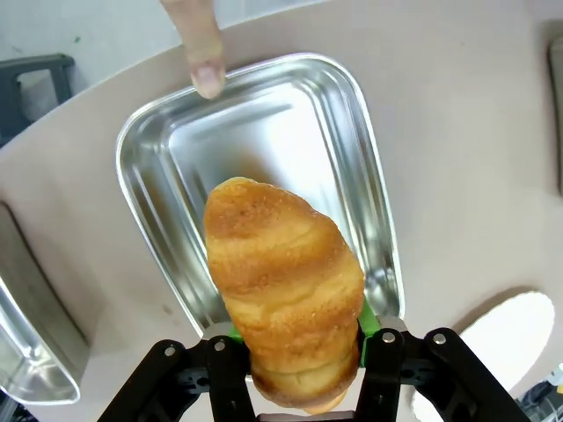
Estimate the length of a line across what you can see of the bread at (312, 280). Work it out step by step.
Real size ≈ 4.9 cm
Endpoints: (228, 314), (358, 263)
Apparent size = √((358 − 228)² + (314 − 263)²) = 140 px
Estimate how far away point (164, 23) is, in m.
0.914
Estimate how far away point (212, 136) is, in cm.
19.2
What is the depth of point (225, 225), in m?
0.098
